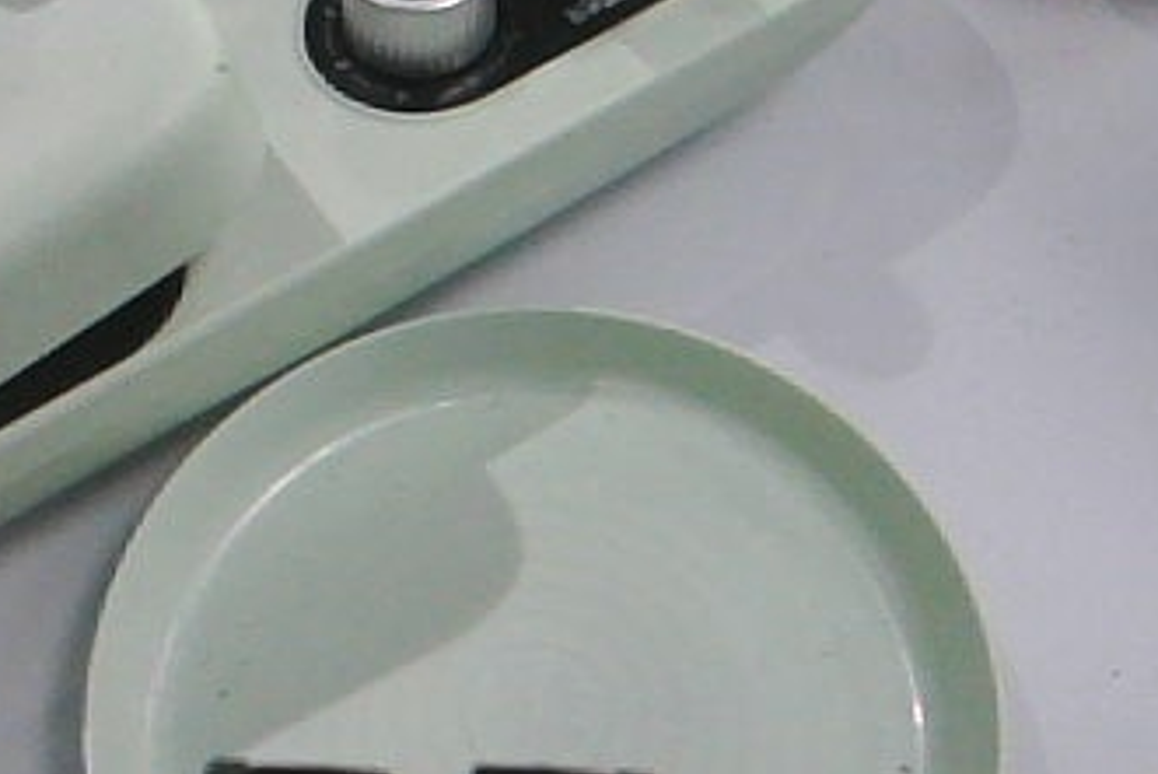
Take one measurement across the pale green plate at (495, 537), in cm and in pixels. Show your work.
Actual span ~ 18.2 cm
Edge pixels: (142, 527), (996, 771)
Span in pixels = sqrt((996 - 142)**2 + (771 - 527)**2) = 888 px
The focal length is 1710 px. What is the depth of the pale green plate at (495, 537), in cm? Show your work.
Distance = focal length * actual span / span in pixels = 1710 * 18.2 / 888 = 35.0 cm
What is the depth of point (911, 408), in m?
0.400
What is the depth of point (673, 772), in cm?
35.2
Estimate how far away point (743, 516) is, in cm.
37.9
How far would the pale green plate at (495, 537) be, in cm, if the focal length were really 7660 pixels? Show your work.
Distance = focal length * actual span / span in pixels = 7660 * 18.2 / 888 = 157.0 cm
